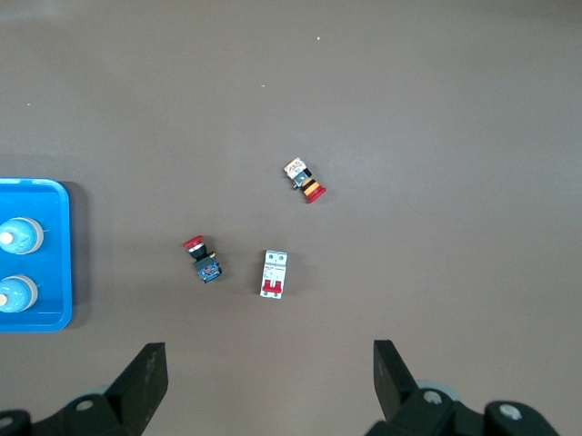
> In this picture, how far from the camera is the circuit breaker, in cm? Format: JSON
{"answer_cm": 57.1}
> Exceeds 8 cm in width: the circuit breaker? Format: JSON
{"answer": false}
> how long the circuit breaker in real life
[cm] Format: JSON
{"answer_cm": 7.9}
